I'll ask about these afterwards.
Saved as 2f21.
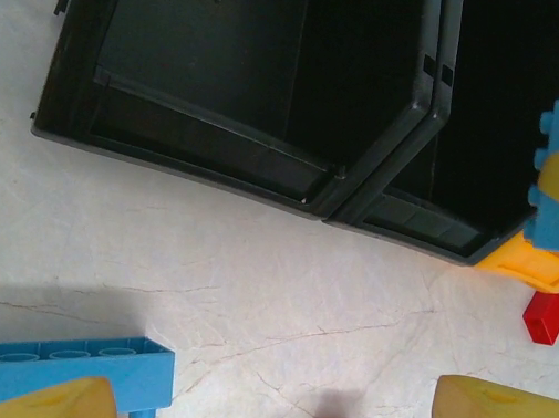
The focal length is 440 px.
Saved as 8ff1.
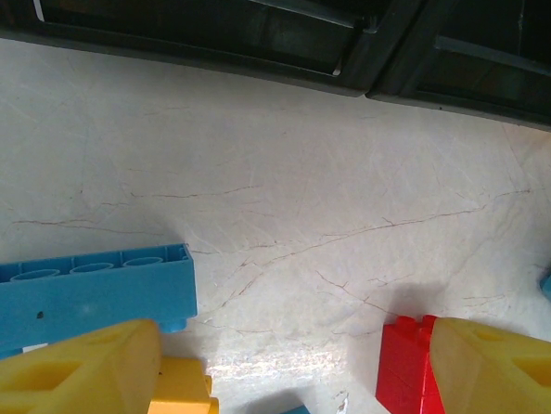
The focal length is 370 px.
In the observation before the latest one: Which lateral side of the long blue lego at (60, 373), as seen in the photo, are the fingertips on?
right
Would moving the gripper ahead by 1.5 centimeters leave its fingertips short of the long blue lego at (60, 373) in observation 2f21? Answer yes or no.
yes
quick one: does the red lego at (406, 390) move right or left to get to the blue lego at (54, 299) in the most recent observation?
left
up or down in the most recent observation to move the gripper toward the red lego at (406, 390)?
down
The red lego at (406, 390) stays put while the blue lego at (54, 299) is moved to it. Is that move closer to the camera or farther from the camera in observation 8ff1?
farther
